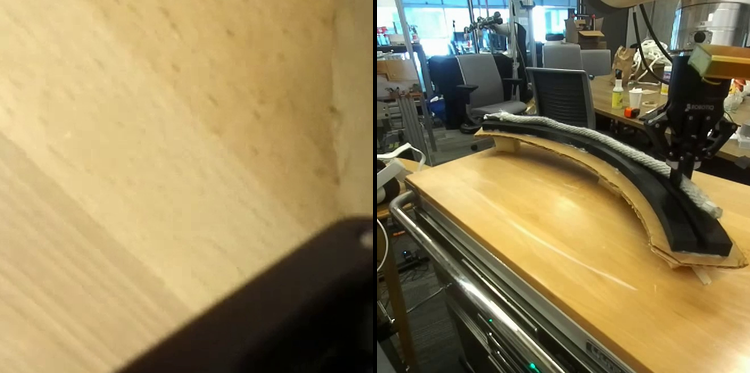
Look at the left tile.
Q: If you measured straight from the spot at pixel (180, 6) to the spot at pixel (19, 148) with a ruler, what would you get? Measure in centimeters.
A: 6.0 centimeters
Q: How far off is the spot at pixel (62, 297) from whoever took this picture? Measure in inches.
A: 10.3 inches
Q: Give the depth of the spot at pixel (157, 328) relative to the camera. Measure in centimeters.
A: 26.2 centimeters
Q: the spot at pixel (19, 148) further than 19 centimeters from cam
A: yes
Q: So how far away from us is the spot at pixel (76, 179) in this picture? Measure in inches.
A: 9.8 inches
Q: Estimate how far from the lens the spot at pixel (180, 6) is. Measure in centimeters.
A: 22.8 centimeters
